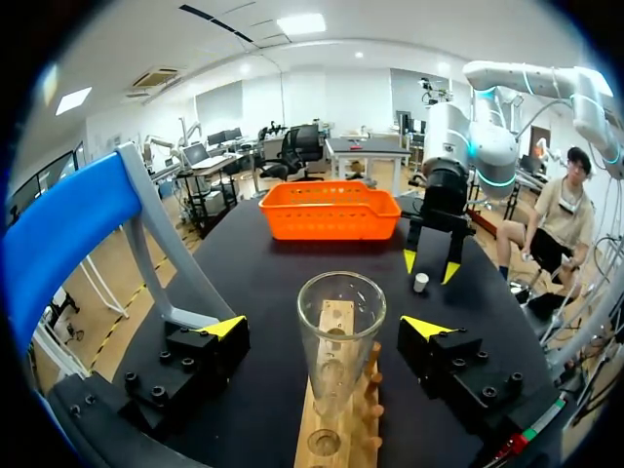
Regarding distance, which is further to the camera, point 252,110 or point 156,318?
point 252,110

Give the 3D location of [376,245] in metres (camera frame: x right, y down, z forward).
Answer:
(0.115, 0.003, 0.423)

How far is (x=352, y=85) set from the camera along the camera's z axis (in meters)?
3.74

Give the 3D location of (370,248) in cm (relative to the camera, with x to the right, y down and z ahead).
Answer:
(10.0, 0.9, 41.7)

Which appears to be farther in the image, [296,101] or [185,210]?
[296,101]

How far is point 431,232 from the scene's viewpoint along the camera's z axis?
1.496ft

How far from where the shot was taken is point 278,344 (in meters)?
0.25

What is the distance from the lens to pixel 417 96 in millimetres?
3722

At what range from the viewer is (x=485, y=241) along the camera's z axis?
1.69 meters

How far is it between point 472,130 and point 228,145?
535.1 cm

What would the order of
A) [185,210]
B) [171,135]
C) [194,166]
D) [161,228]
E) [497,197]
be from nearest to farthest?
[161,228] < [497,197] < [194,166] < [185,210] < [171,135]

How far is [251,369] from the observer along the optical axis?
0.21 meters

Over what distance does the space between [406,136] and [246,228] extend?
472.9cm

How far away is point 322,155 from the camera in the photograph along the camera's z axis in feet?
9.57

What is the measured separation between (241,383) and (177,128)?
612.8cm

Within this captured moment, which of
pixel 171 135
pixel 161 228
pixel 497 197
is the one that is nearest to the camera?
pixel 161 228

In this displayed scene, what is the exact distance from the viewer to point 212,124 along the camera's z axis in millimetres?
4449

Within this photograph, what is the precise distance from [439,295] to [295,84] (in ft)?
17.28

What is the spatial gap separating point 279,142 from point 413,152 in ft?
9.42

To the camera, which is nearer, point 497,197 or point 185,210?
point 497,197

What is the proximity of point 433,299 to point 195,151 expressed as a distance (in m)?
2.33

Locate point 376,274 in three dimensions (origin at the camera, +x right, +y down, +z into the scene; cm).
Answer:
(9.6, 5.3, 35.0)

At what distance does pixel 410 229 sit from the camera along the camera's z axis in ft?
1.08
